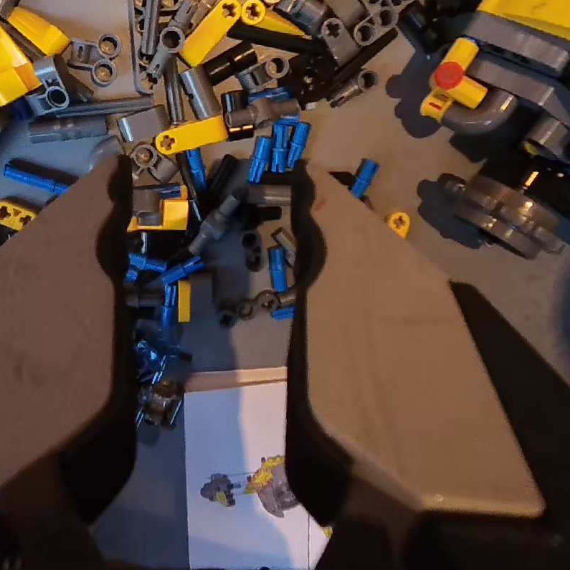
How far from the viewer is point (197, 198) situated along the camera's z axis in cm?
18.9

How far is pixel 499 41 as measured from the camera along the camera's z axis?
0.546 ft

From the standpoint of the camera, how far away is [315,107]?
191mm

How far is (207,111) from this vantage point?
0.176 metres

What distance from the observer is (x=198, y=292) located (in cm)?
20.1

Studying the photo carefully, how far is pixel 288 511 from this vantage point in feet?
0.813

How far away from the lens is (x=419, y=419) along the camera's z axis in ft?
0.251
